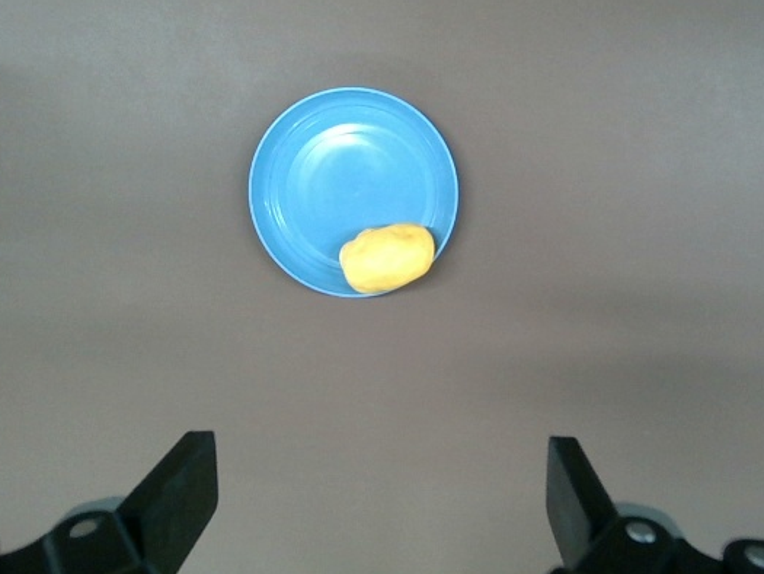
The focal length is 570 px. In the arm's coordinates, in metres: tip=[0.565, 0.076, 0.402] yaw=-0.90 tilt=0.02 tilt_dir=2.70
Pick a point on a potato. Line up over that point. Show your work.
Potato: pixel (387, 258)
Where the gripper would land: (414, 258)
Offset right in the picture: about -0.024 m
Offset up in the picture: about 0.001 m
Picture right, in the arm's axes = (cos(yaw), sin(yaw)) = (cos(-0.90), sin(-0.90)) = (0.622, -0.783)
Picture up, in the arm's axes = (-sin(yaw), cos(yaw)) = (0.783, 0.622)
Move = offset right * picture right + offset up * picture up = -0.024 * (0.622, -0.783) + 0.001 * (0.783, 0.622) = (-0.014, 0.019) m
Target = tip + move = (0.565, 0.076) + (-0.014, 0.019) = (0.551, 0.095) m
Distance to move = sqrt((-0.014)^2 + 0.019^2) = 0.024 m
Lined up before the move (within 0.02 m)? 0.024 >= 0.02, so no
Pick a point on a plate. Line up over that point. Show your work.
Plate: pixel (335, 181)
Where the gripper would land: (414, 258)
Offset right in the picture: about -0.078 m
Offset up in the picture: about 0.071 m
Picture right, in the arm's axes = (cos(yaw), sin(yaw)) = (cos(-0.90), sin(-0.90)) = (0.622, -0.783)
Picture up, in the arm's axes = (-sin(yaw), cos(yaw)) = (0.783, 0.622)
Move = offset right * picture right + offset up * picture up = -0.078 * (0.622, -0.783) + 0.071 * (0.783, 0.622) = (0.007, 0.105) m
Target = tip + move = (0.565, 0.076) + (0.007, 0.105) = (0.572, 0.181) m
Distance to move = sqrt(0.007^2 + 0.105^2) = 0.105 m
Lined up before the move (within 0.02 m)? 0.105 >= 0.02, so no
